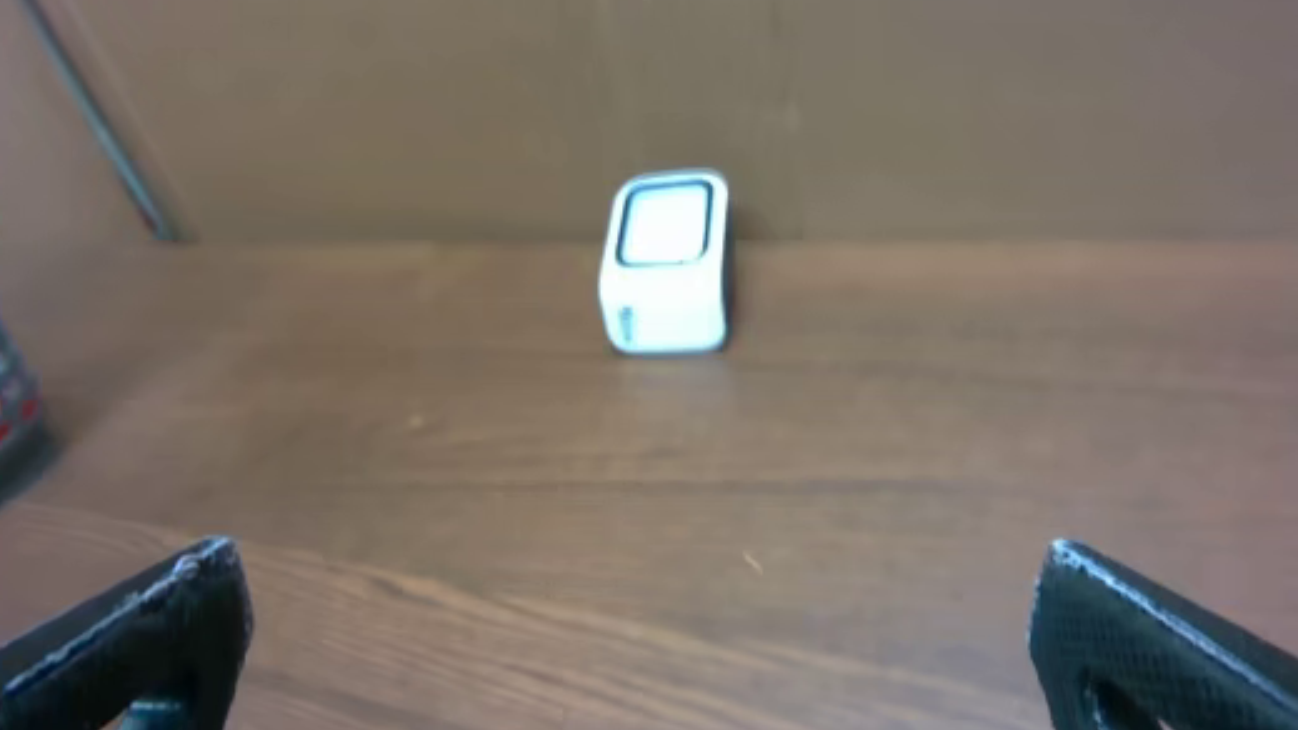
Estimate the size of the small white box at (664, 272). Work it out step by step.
Real size ≈ 14.5 cm
Edges: (664, 173), (664, 353)
Size in pixels = 353 - 173 = 180 px
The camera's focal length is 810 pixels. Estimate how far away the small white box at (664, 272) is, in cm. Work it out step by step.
Distance from the camera = focal length * real size / size in pixels = 810 * 14.5 / 180 = 65.2 cm
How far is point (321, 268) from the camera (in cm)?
86.2
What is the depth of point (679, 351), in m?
0.607
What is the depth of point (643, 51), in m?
0.665
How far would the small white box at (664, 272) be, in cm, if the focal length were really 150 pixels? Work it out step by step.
Distance from the camera = focal length * real size / size in pixels = 150 * 14.5 / 180 = 12.1 cm
